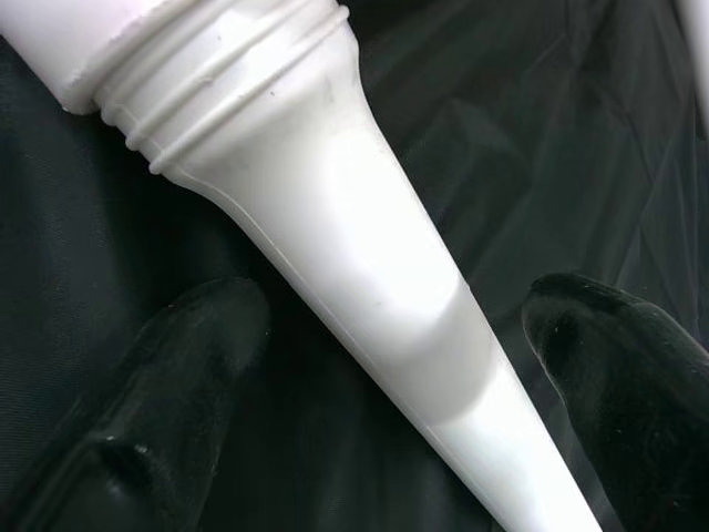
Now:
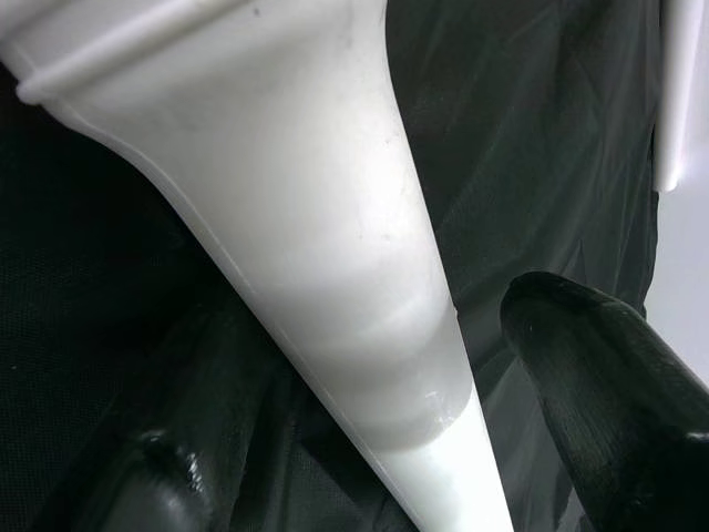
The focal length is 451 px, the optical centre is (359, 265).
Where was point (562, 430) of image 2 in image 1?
on the gripper
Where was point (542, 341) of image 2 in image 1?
on the gripper
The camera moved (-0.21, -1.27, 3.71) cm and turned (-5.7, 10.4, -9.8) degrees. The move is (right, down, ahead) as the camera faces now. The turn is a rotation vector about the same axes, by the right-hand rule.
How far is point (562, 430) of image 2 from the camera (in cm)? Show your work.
Same point in image 1: it moves with the camera, so can't triangulate
Depth by eye ≈ 7.1 cm
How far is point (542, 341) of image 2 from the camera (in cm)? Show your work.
Same point in image 1: it moves with the camera, so can't triangulate
Depth by eye ≈ 7.7 cm
